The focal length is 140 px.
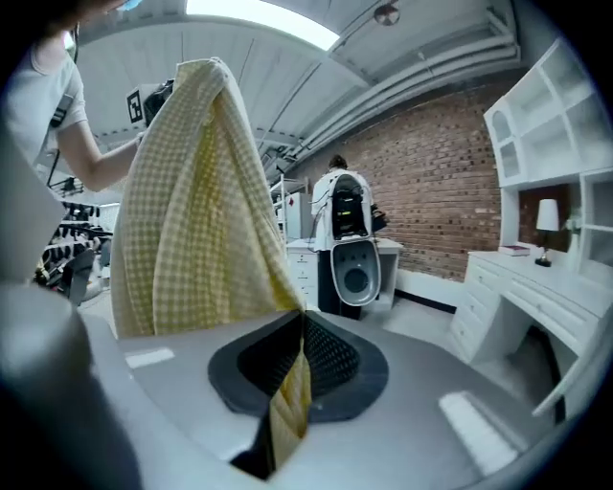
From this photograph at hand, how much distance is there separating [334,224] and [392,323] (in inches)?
45.01

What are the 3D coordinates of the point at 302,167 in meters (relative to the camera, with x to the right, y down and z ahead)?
(0.044, -1.862, 3.443)

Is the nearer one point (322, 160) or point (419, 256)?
point (419, 256)

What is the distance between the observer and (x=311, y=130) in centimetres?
266.8

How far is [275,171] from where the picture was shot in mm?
4237

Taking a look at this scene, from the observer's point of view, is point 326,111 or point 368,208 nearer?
point 368,208

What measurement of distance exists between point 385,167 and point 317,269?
5.336 ft

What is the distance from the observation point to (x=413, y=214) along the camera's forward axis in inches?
58.21

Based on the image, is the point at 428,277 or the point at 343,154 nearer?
the point at 428,277

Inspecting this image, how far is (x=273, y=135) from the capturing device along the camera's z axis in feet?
8.751

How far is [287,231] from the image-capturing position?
3.105 metres

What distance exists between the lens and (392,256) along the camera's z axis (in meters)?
1.374

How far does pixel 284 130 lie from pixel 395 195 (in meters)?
2.540

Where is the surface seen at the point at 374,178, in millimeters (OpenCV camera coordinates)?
(1053, -909, 1866)

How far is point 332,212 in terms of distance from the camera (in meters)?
1.013

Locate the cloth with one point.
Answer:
(192, 211)

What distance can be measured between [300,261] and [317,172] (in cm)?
219.9

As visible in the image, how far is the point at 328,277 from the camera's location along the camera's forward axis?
126.1 cm
